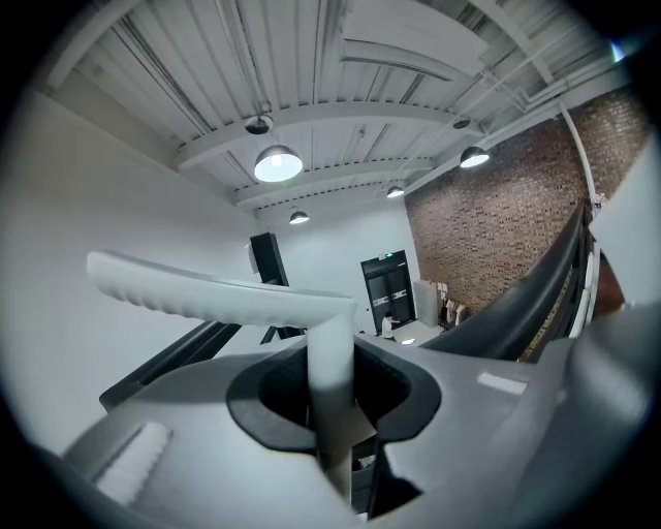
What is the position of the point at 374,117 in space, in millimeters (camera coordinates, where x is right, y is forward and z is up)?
(597, 1658, 1957)

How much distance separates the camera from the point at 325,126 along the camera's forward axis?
5.658 feet

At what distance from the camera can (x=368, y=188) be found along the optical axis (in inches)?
217.59

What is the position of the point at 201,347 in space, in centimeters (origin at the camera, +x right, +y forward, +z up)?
(-29.3, 26.7, -20.0)

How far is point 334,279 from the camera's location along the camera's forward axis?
18.312 feet

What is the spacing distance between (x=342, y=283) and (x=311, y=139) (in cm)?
451.8

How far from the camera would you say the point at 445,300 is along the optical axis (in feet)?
16.01

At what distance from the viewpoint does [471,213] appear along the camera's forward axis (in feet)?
10.60

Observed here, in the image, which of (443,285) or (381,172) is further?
(443,285)

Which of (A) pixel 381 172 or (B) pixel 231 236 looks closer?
(B) pixel 231 236

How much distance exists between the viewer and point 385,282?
6110mm

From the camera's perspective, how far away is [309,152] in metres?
2.74

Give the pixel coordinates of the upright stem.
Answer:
(331, 376)

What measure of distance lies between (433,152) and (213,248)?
5790 mm

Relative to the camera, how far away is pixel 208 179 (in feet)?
7.40

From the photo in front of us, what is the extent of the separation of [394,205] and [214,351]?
6565 millimetres

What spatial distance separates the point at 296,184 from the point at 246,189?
124.7 cm

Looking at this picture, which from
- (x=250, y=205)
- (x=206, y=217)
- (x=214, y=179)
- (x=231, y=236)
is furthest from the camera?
(x=250, y=205)
